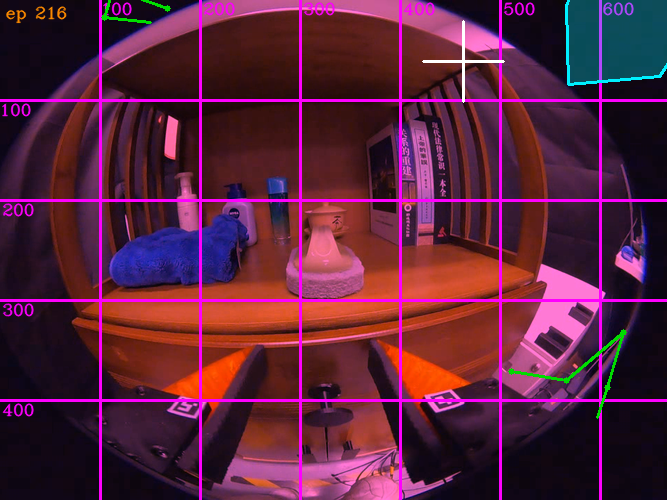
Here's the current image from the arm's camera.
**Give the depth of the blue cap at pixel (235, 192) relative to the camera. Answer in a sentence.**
The blue cap at pixel (235, 192) appears at a camera distance of 39.5 centimeters.

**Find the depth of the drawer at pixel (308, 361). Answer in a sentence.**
The photo places the drawer at pixel (308, 361) at a depth of 13.8 centimeters.

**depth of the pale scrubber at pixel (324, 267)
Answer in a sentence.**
The distance from the camera to the pale scrubber at pixel (324, 267) is 19.9 centimeters.

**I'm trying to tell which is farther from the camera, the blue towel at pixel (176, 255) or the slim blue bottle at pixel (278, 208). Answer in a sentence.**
Comparing the slim blue bottle at pixel (278, 208) and the blue towel at pixel (176, 255), the more distant object is the slim blue bottle.

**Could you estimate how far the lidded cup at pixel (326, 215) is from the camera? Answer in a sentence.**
The camera is separated from the lidded cup at pixel (326, 215) by 41.9 centimeters.

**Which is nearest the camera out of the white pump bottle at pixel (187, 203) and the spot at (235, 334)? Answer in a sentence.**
Between the white pump bottle at pixel (187, 203) and the spot at (235, 334), the lens is nearest to the spot at (235, 334).

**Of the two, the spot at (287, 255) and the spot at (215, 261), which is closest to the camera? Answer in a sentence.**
Looking at the spot at (287, 255) and the spot at (215, 261), what sits nearer the lens is the spot at (215, 261).

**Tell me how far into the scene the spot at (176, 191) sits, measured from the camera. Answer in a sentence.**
Seen from the camera, the spot at (176, 191) lies at a depth of 36.9 centimeters.

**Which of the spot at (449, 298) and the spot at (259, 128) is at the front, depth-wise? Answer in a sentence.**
Out of the spot at (449, 298) and the spot at (259, 128), closest to the camera is the spot at (449, 298).

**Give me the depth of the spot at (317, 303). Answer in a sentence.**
The spot at (317, 303) appears at a camera distance of 18.7 centimeters.

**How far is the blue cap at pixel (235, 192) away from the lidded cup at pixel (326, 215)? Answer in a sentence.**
The distance from the blue cap at pixel (235, 192) to the lidded cup at pixel (326, 215) is 18.3 centimeters.

